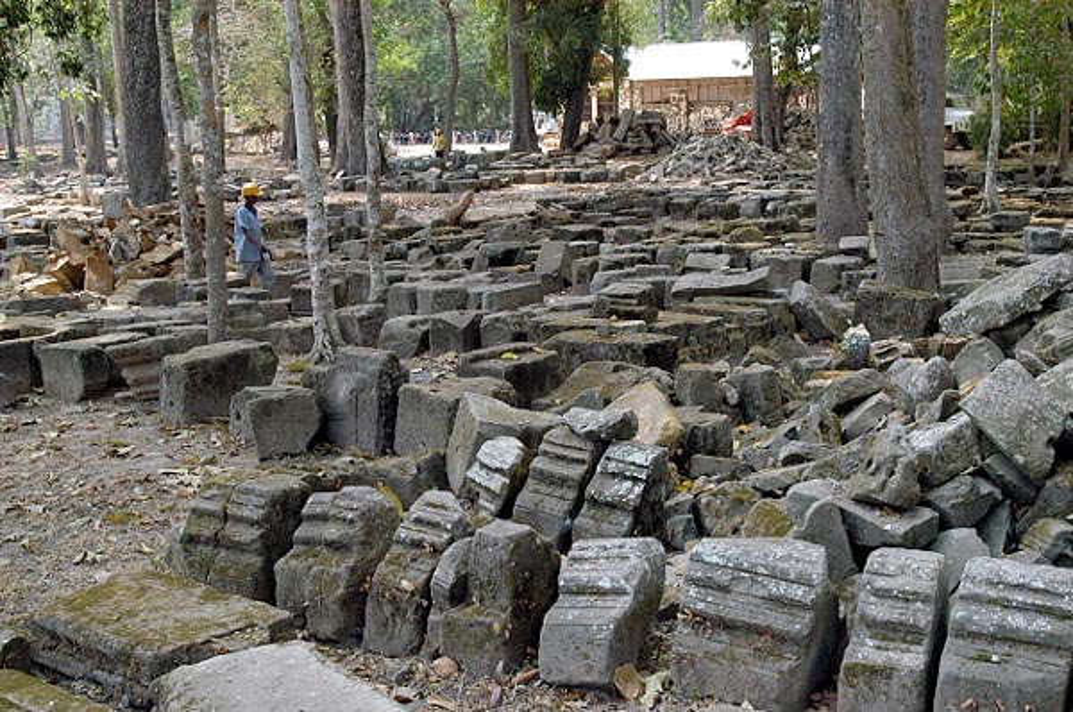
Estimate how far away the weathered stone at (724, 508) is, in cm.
605.1
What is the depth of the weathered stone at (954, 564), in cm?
505.9
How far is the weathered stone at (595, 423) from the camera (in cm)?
607.8
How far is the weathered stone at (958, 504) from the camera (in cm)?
532.8
